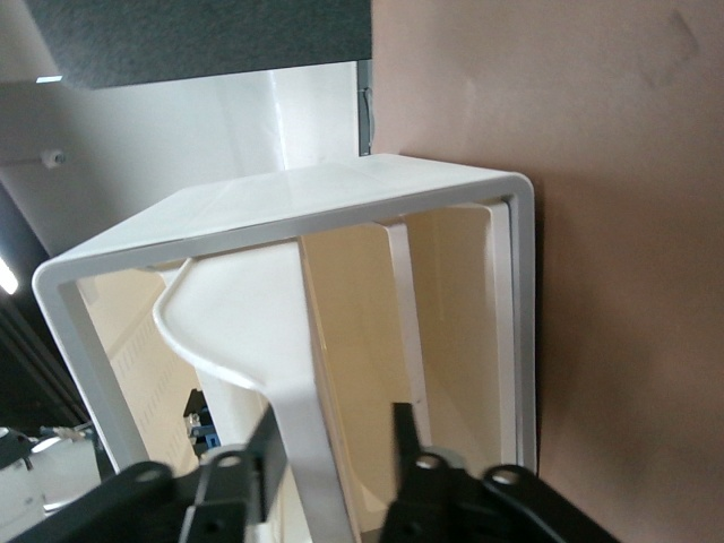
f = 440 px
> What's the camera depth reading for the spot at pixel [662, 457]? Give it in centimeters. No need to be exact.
About 21 cm
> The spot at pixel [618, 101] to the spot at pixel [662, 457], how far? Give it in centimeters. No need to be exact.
About 17 cm
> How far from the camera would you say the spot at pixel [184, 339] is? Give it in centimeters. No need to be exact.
About 15 cm
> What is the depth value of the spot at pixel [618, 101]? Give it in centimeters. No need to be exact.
About 20 cm
